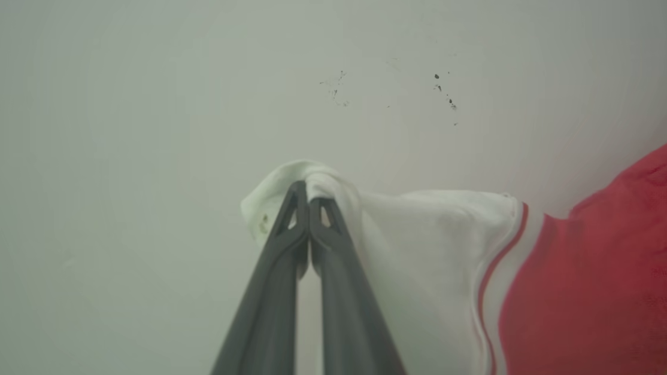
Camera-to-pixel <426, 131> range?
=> roughly 27.4cm
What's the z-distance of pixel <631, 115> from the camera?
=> roughly 27.9cm
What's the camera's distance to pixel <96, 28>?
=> roughly 29.9cm
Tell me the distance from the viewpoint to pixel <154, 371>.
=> roughly 30.0cm
